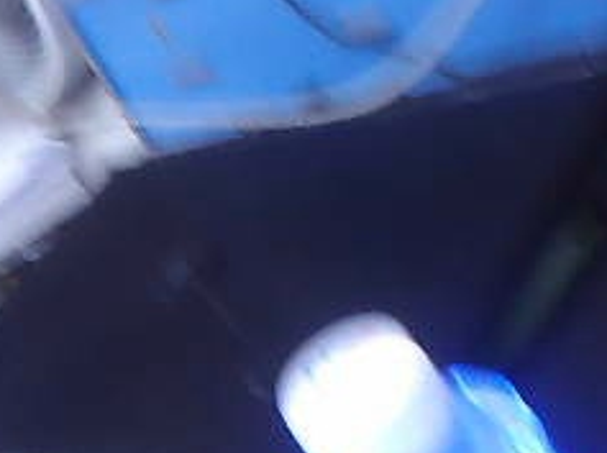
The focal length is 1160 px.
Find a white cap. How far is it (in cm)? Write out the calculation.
Pixel: (367, 400)
Edges: (308, 452), (429, 361)
Apparent size = sqrt((429 - 308)^2 + (452 - 361)^2) = 151 px
Physical size ≈ 3.1 cm
Depth = focal length * physical size / apparent size = 1160 * 3.1 / 151 = 23.8 cm
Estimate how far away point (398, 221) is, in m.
0.483
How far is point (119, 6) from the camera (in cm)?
76.2
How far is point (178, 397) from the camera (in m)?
0.473
